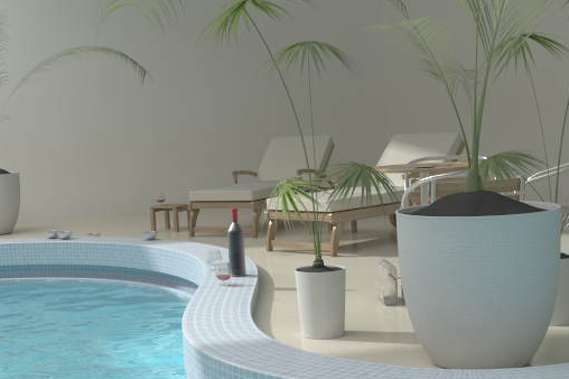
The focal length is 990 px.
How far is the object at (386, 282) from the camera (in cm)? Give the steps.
Edge pixels: (386, 259), (387, 305)
Physical span ≈ 26.0 cm
Span in the image = √((387 - 386)² + (305 - 259)²) = 46 px
Depth = focal length · physical span / span in the image = 990 · 26.0 / 46 = 559.6 cm
